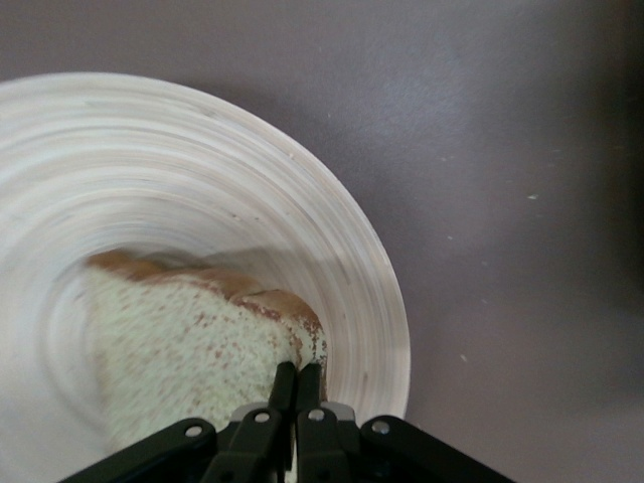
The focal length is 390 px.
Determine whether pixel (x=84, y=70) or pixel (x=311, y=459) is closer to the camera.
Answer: Pixel (x=311, y=459).
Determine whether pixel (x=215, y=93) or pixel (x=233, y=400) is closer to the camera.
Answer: Pixel (x=233, y=400).
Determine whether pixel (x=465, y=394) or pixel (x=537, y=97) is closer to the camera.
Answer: Pixel (x=537, y=97).
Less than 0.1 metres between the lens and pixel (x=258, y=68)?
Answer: No.
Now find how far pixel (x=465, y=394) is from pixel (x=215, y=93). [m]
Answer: ~0.244 metres.
